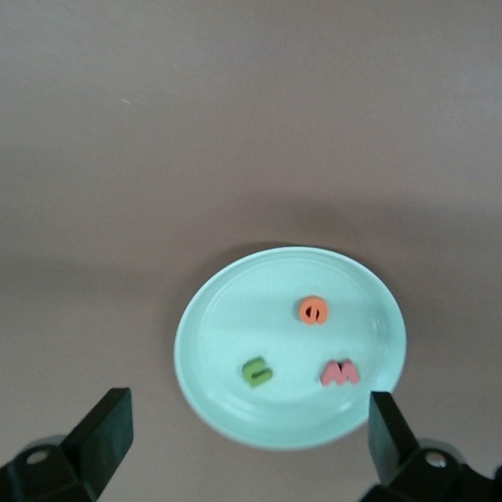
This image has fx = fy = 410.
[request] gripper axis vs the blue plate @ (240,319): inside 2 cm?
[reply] no
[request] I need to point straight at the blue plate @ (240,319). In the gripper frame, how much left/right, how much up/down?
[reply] left 2.3 cm; down 2.1 cm
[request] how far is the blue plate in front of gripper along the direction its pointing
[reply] 19.0 cm
